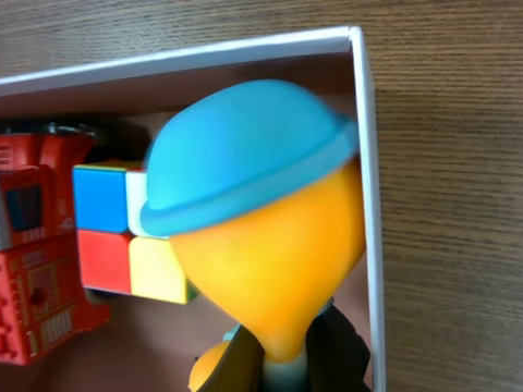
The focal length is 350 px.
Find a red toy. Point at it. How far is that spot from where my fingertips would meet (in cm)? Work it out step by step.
Where the fingertips would meet: at (288, 324), depth ≈ 9.5 cm
Red toy: at (16, 306), depth ≈ 13.5 cm
Ahead = object depth - fingertip depth = 13.5 - 9.5 = 4.0 cm
Right of the fingertips ≈ -10.5 cm
Down from the fingertips ≈ 0.8 cm
Total distance = √(ahead² + right² + down²) = √(4.0² + (-10.5)² + 0.8²) = 11.3 cm
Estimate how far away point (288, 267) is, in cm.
7.1
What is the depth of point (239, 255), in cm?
7.1
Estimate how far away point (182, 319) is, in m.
0.194
